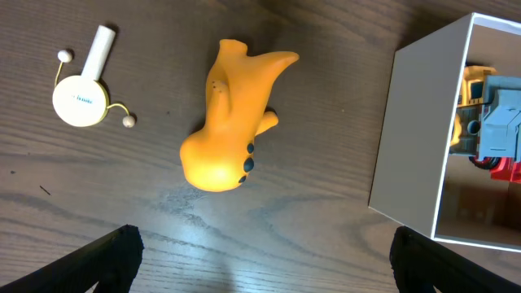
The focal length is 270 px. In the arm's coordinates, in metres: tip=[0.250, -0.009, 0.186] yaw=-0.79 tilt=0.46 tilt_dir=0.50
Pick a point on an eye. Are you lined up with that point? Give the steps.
Eye: pixel (248, 163)
Spot straight below the gripper: (239, 182)
Offset right in the picture ≈ 0.008 m
Offset up in the picture ≈ 0.018 m
Picture right, in the arm's axes = (cos(yaw), sin(yaw)) = (cos(-0.79), sin(-0.79)) = (0.704, -0.710)
Picture up, in the arm's axes = (-sin(yaw), cos(yaw)) = (0.710, 0.704)
Move = offset right × picture right + offset up × picture up = 0.008 × (0.704, -0.710) + 0.018 × (0.710, 0.704) = (0.018, 0.007) m
Target = tip + move = (0.250, -0.009) + (0.018, 0.007) = (0.268, -0.002) m
Distance to move = √(0.018² + 0.007²) = 0.019 m
Lined up (within 0.02 m)? 0.019 < 0.02, so yes
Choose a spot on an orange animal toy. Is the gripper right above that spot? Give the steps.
Orange animal toy: pixel (217, 147)
Spot straight below the gripper: (239, 182)
Offset right in the picture ≈ -0.019 m
Offset up in the picture ≈ 0.032 m
Picture right, in the arm's axes = (cos(yaw), sin(yaw)) = (cos(-0.79), sin(-0.79)) = (0.704, -0.710)
Picture up, in the arm's axes = (-sin(yaw), cos(yaw)) = (0.710, 0.704)
Move = offset right × picture right + offset up × picture up = -0.019 × (0.704, -0.710) + 0.032 × (0.710, 0.704) = (0.009, 0.036) m
Target = tip + move = (0.250, -0.009) + (0.009, 0.036) = (0.259, 0.027) m
Distance to move = √(0.009² + 0.036²) = 0.037 m
Lined up (within 0.02 m)? 0.037 ≥ 0.02, so no
